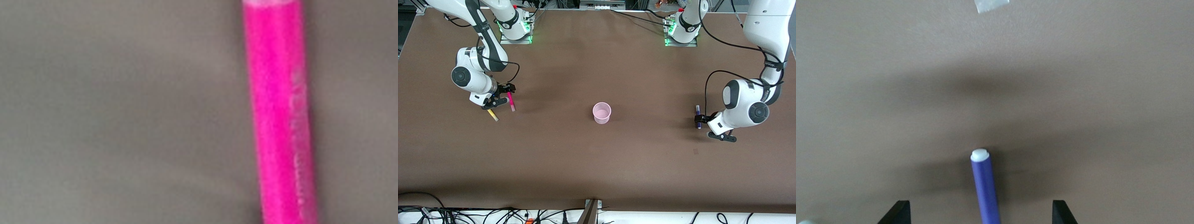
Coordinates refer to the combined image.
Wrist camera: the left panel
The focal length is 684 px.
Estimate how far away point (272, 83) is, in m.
0.183
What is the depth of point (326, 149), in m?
0.198
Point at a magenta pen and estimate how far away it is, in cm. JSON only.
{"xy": [280, 115], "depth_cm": 18.6}
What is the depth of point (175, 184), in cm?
20.6
